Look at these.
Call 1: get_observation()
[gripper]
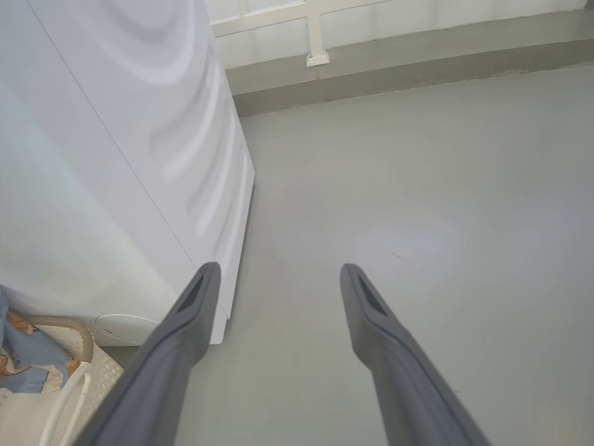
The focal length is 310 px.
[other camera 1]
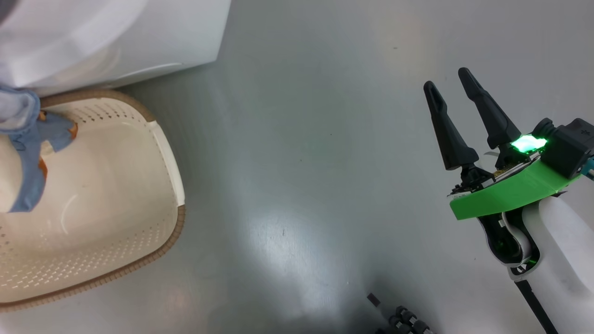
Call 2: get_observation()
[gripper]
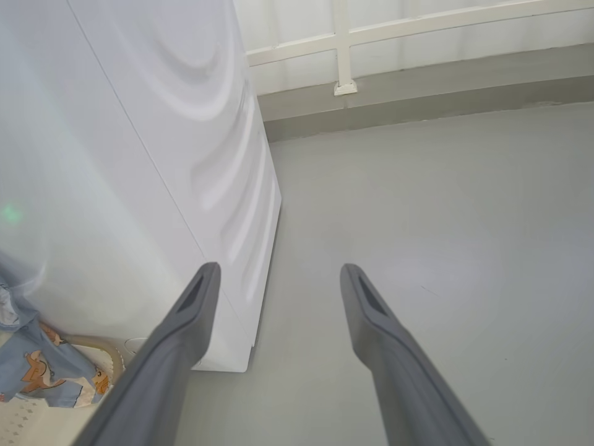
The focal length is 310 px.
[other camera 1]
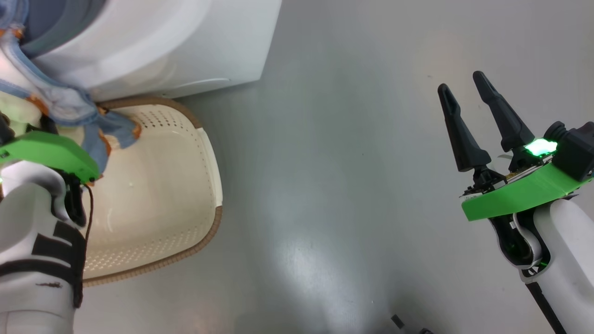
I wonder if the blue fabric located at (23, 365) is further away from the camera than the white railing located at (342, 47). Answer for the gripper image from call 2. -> no
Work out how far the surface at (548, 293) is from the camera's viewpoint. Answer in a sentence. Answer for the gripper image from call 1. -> The picture puts the surface at (548, 293) at a depth of 45.7 centimeters.
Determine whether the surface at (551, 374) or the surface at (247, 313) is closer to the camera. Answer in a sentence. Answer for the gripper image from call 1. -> Comparing the surface at (551, 374) with the surface at (247, 313), the nearer to the camera is the surface at (551, 374).
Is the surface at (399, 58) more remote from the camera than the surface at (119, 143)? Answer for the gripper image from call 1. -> yes
